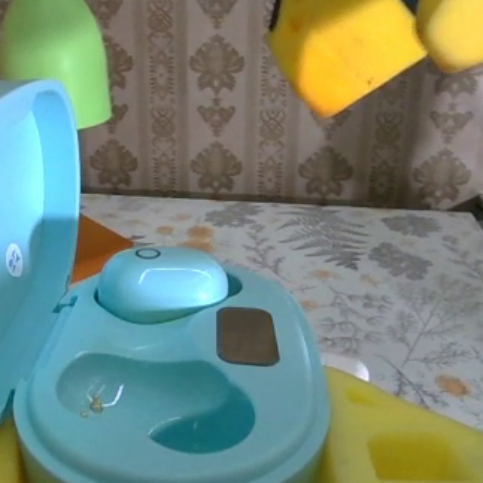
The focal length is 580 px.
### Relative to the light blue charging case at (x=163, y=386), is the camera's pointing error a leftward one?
no

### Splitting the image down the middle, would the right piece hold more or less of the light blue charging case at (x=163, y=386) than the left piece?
less

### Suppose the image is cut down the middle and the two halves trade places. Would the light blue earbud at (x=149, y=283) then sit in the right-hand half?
yes

